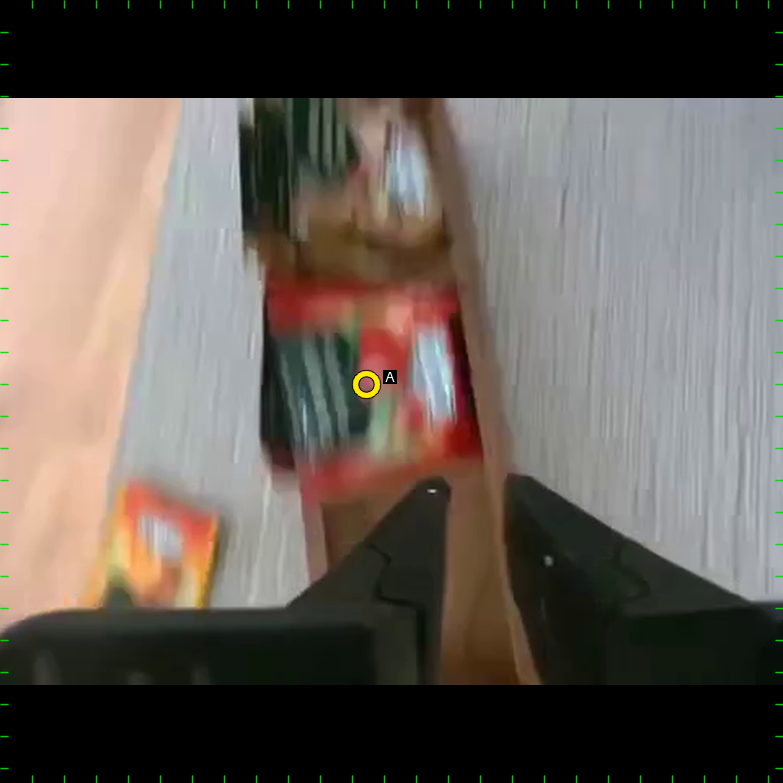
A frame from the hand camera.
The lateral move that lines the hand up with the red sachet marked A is 2.9 cm to the left.
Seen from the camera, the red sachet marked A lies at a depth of 18.0 cm.
